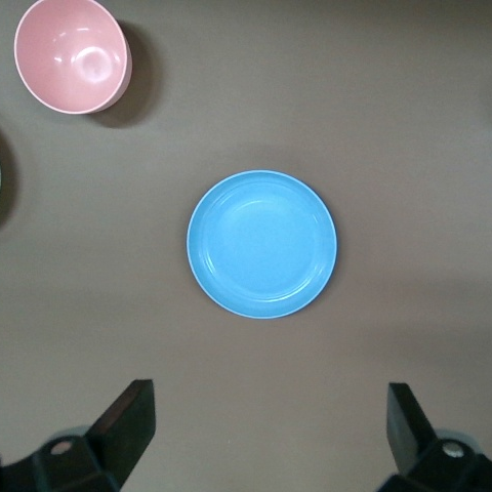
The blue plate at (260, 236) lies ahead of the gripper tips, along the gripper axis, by 15.1 in.
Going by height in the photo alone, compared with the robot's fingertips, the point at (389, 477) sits lower.
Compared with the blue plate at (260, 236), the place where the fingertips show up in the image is lower.
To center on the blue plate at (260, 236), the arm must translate left.
